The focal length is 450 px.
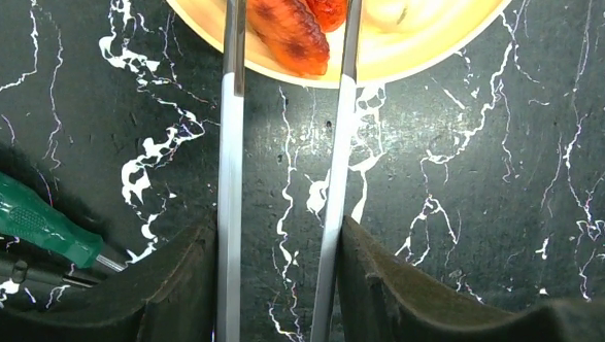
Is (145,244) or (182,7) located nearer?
(182,7)

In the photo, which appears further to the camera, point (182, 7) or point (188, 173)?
point (188, 173)

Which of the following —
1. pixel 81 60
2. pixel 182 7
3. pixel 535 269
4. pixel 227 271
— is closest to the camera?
pixel 227 271

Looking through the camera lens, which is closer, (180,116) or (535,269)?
(180,116)

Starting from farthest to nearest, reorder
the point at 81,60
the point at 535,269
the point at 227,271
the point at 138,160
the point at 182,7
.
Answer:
the point at 535,269, the point at 138,160, the point at 81,60, the point at 182,7, the point at 227,271

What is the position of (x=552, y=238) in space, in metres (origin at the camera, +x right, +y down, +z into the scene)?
(0.166, 0.045, 0.300)

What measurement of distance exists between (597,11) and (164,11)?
235mm

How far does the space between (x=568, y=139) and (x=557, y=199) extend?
0.131 ft

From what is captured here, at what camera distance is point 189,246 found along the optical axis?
10.7 centimetres

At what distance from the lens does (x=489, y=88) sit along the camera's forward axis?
0.846 feet

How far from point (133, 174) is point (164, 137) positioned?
0.095 feet

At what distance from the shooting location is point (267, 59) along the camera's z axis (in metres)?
0.213

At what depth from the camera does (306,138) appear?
0.837 ft

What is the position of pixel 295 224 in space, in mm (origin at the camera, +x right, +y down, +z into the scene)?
(-5, 32, 273)

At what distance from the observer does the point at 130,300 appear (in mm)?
74

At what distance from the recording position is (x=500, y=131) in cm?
26.8

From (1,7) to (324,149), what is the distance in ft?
0.594

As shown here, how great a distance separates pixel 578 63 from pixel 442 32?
96mm

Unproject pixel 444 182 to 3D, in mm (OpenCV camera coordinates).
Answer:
(87, 7, 276)

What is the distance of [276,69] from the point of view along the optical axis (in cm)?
21.1

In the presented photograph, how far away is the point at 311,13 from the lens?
0.633 feet

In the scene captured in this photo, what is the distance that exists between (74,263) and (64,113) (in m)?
0.093

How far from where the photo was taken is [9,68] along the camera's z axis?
221mm
